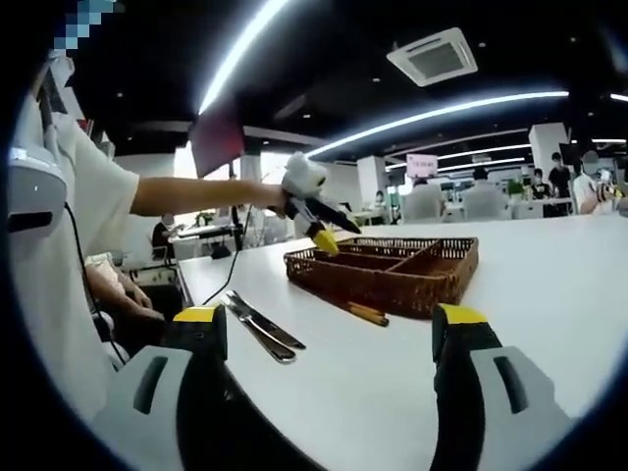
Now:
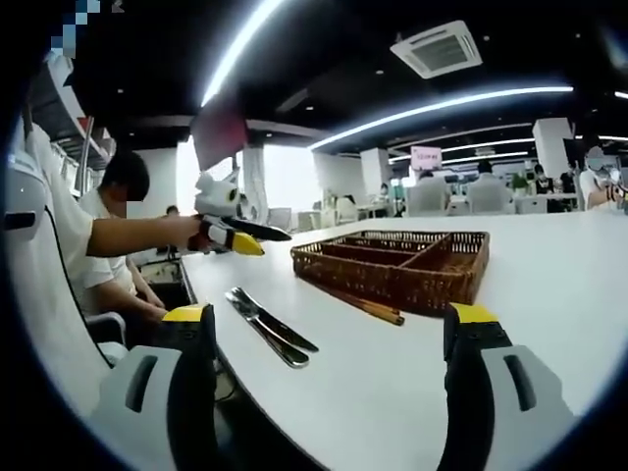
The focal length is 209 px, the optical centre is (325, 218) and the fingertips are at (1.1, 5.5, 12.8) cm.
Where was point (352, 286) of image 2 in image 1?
[341, 289]
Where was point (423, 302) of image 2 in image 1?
[407, 305]
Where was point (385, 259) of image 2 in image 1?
[373, 264]
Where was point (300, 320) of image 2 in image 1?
[290, 320]
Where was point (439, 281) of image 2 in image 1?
[422, 284]
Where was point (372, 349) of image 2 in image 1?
[357, 349]
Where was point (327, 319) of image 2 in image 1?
[316, 320]
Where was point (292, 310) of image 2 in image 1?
[284, 312]
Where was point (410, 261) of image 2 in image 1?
[397, 266]
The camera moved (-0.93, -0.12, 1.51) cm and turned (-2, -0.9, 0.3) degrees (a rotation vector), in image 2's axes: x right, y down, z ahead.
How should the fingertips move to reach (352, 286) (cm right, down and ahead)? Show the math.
Same point in image 1: (341, 289)
Lens distortion: small
Without the rotation = (341, 289) rotated by (2, 0.9, -0.3) degrees = (344, 281)
Parallax in x = 344 − 352 = -8 px, too small to triangulate
Estimated depth ≈ 29.2 cm
Right of the camera ≈ 4.0 cm
Down from the camera ≈ 9.9 cm
Offset = (right, down, depth) − fingertips = (4.0, 9.9, 29.2) − (1.1, 5.5, 12.8) = (2.9, 4.4, 16.4) cm
Between the fingers? no
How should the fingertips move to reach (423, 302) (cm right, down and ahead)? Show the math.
Same point in image 1: (407, 305)
Lens distortion: too large to triangulate
Estimated depth ≈ 21.0 cm
Right of the camera ≈ 11.5 cm
Down from the camera ≈ 9.9 cm
Offset = (right, down, depth) − fingertips = (11.5, 9.9, 21.0) − (1.1, 5.5, 12.8) = (10.4, 4.4, 8.2) cm
Between the fingers? no
